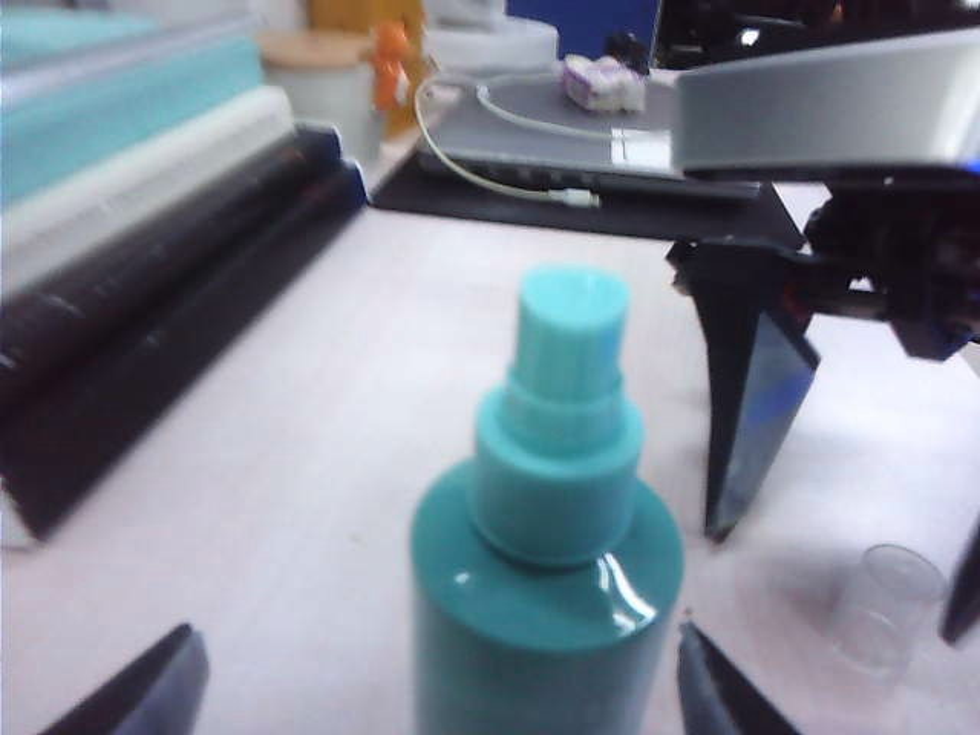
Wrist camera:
Input: Relative to my fingertips, how far to the side is the wooden lid?
Output: 11.8 cm to the left
Input: In the wrist cam view, is the wooden lid up or down from where the gripper points, and by how much?
Output: 4.3 cm up
Input: how far forward along the approach axis is the wooden lid relative to the finger tips
Output: about 40.8 cm
